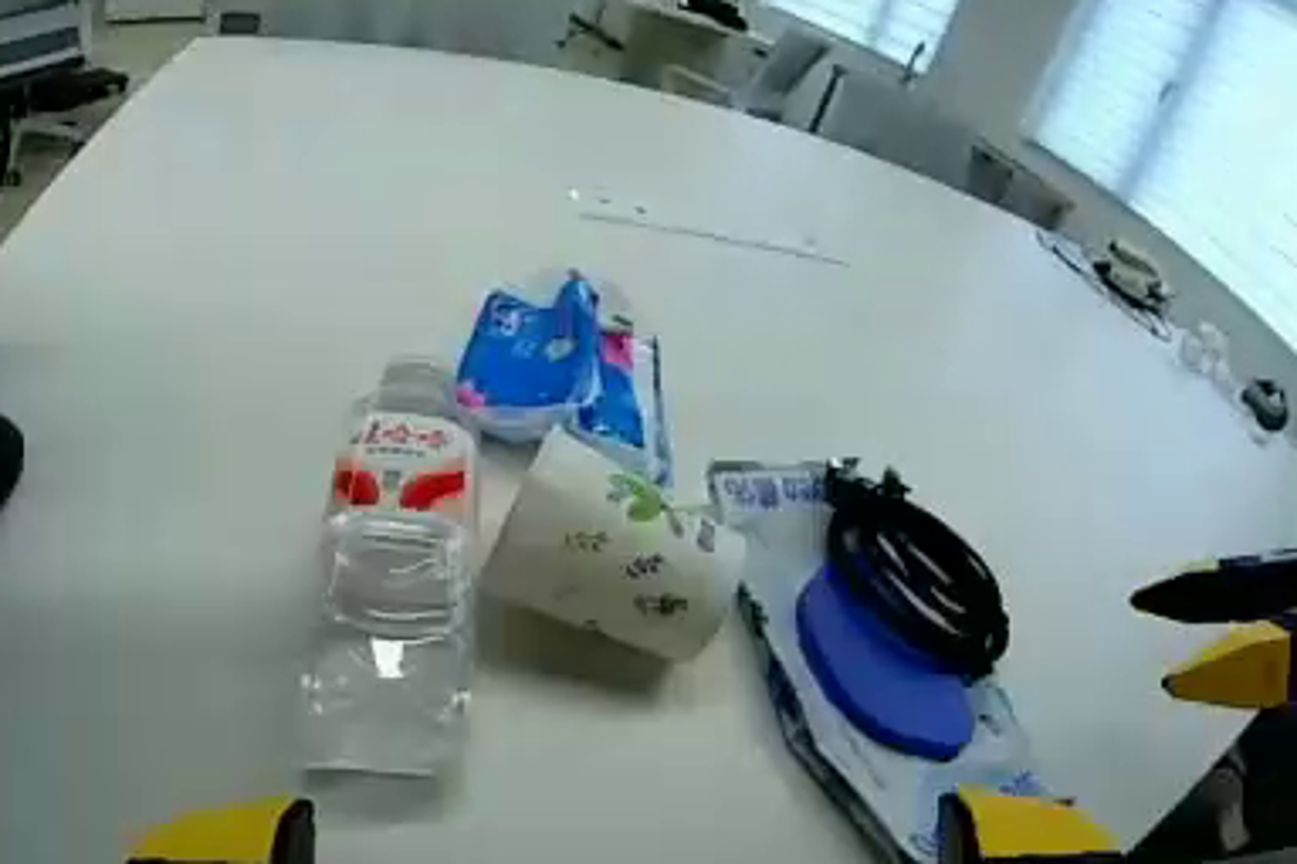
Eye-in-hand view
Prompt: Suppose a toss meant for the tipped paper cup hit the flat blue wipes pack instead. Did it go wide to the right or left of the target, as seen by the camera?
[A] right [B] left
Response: A

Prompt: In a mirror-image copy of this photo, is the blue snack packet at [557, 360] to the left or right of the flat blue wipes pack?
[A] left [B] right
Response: B

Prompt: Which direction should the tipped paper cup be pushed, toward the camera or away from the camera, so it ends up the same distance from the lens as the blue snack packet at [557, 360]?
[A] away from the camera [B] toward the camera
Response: A

